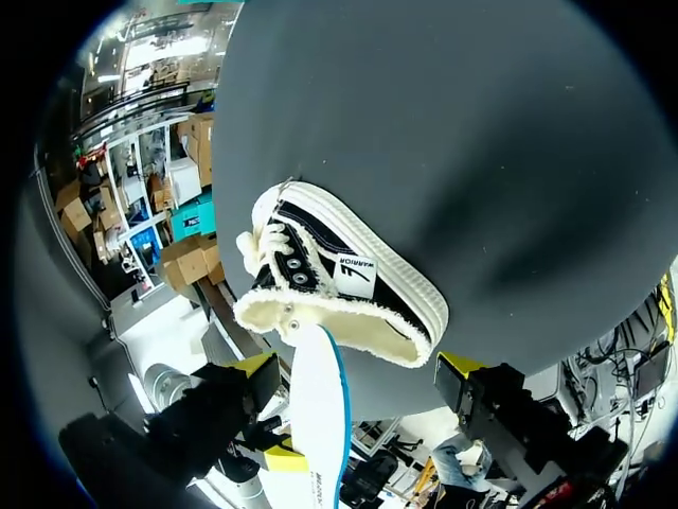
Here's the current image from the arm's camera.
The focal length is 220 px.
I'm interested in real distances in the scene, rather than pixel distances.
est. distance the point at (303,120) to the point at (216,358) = 2840 mm
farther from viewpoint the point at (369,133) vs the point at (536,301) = The point at (369,133)
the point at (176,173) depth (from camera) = 987 mm
